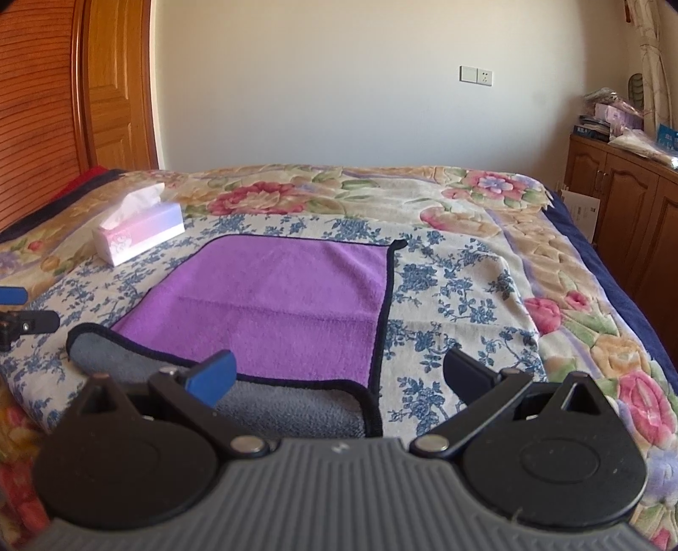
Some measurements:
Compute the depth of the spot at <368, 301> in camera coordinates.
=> It's 29.1 centimetres away.
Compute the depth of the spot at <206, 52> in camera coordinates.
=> It's 122.2 centimetres away.
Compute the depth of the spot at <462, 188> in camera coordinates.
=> It's 69.4 centimetres away.
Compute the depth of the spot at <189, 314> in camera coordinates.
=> It's 27.1 centimetres away.
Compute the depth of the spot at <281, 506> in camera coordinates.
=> It's 3.9 centimetres away.
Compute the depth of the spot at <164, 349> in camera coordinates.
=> It's 23.0 centimetres away.
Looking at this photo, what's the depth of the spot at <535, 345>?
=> About 23.6 centimetres.
